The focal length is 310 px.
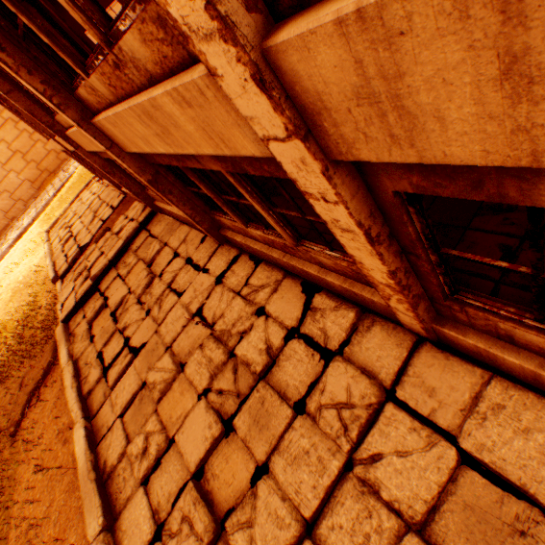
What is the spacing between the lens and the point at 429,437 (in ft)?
10.3

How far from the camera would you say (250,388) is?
4743 millimetres

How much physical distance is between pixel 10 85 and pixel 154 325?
23.9 ft

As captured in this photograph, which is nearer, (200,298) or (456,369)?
(456,369)

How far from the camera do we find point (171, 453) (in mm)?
5015

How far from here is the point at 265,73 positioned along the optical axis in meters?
1.38

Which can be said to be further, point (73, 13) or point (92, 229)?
point (92, 229)

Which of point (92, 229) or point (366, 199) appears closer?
point (366, 199)

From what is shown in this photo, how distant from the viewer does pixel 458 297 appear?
2.79m

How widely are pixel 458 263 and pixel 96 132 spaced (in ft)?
19.0

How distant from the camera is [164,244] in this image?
9.23m

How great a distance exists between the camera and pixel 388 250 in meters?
2.41

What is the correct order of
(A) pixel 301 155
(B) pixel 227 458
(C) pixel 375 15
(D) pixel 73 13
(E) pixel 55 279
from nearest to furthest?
(C) pixel 375 15
(A) pixel 301 155
(D) pixel 73 13
(B) pixel 227 458
(E) pixel 55 279

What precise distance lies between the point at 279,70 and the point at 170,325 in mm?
6251

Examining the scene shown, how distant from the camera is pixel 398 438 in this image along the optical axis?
10.7 ft

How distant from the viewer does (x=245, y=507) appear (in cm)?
379

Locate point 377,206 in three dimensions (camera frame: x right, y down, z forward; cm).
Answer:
(73, -47, 214)

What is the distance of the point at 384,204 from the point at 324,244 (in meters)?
2.14

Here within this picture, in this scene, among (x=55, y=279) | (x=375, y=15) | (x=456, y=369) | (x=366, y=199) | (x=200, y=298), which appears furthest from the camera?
(x=55, y=279)

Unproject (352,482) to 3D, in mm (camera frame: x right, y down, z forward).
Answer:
(855, 2245, 3351)

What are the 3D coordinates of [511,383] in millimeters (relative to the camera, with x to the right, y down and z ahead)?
(2295, 1066, 2972)

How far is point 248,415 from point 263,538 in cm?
134

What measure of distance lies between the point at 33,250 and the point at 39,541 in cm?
2036
